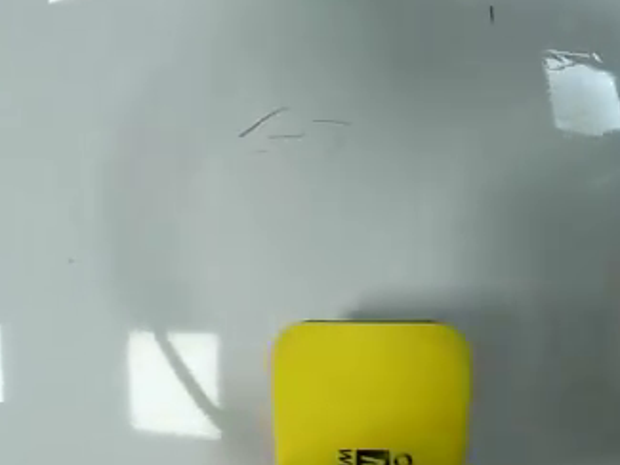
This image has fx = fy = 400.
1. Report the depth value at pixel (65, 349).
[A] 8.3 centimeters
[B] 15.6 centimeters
[B] 15.6 centimeters
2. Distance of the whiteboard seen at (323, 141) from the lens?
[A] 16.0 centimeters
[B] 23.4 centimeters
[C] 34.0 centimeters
[A] 16.0 centimeters
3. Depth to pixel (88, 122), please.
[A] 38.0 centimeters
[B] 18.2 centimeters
[B] 18.2 centimeters
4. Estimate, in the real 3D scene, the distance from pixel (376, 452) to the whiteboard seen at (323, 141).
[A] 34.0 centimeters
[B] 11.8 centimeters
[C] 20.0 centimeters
[B] 11.8 centimeters
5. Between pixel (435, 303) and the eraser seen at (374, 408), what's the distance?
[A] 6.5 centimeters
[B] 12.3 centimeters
[A] 6.5 centimeters
